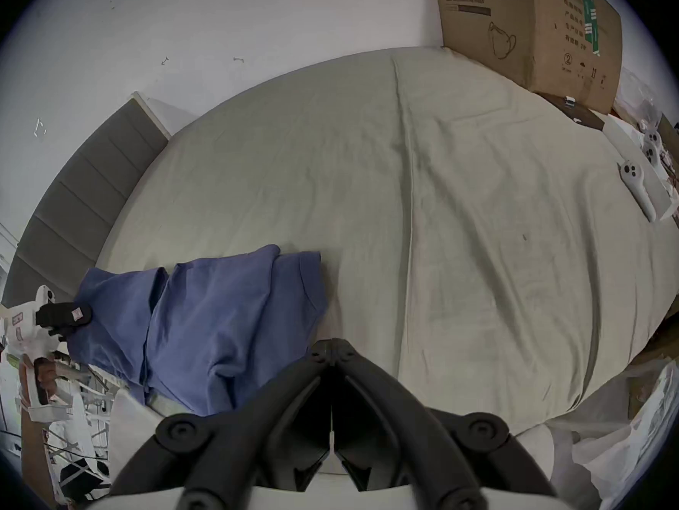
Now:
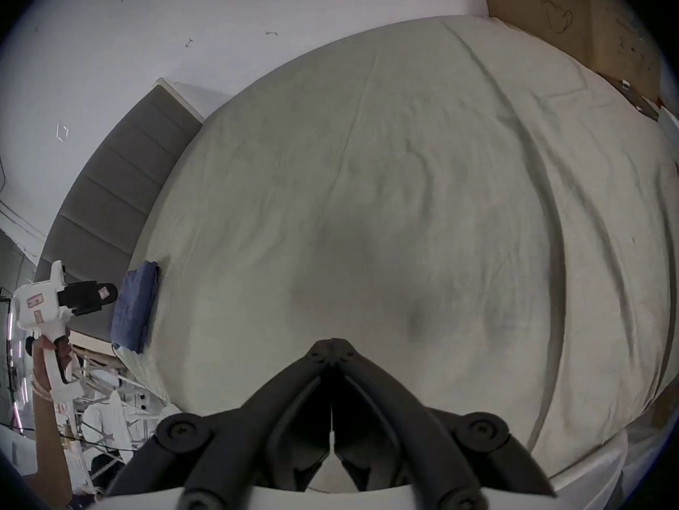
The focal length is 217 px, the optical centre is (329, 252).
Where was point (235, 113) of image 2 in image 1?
[195, 135]
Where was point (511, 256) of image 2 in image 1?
[365, 258]
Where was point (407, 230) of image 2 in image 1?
[289, 241]
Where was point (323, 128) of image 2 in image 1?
[254, 159]
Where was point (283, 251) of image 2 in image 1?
[208, 258]
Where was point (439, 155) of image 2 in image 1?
[328, 181]
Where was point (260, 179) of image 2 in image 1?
[202, 200]
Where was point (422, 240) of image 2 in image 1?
[297, 248]
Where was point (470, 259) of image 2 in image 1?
[329, 261]
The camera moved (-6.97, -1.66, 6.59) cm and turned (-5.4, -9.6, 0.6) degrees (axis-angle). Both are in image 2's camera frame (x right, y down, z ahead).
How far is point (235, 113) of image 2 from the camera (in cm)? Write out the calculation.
In image 1: (195, 135)
Lens distortion: too large to triangulate
Depth by eye ~ 59.5 cm
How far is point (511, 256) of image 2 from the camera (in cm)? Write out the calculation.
In image 1: (365, 258)
Lens distortion: too large to triangulate
Depth by eye ~ 12.5 cm
